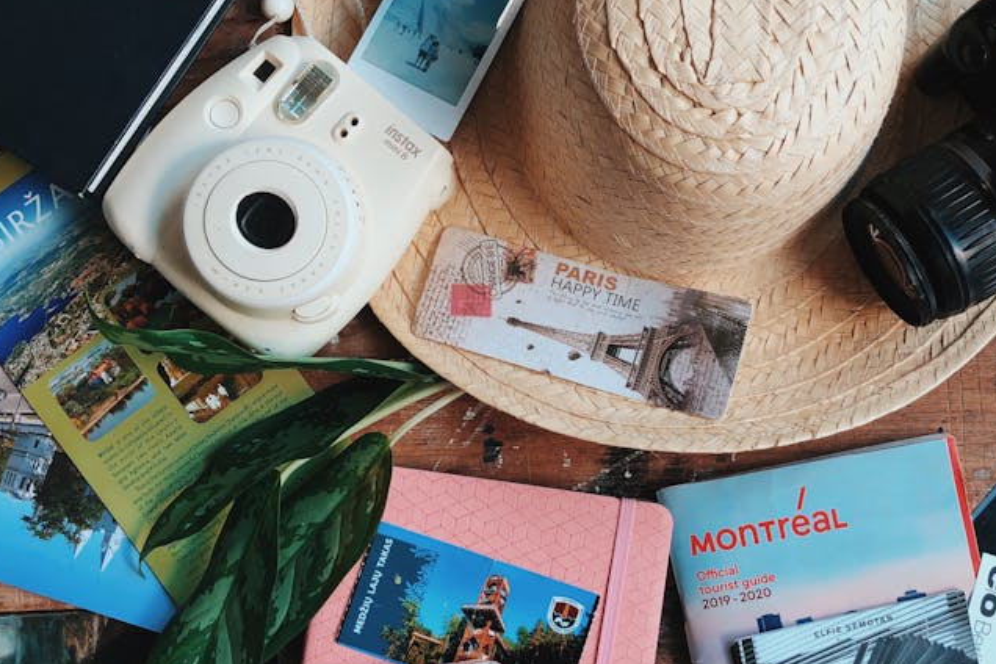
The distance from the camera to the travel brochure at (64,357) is 659 millimetres.
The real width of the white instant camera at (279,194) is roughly 117 millimetres.
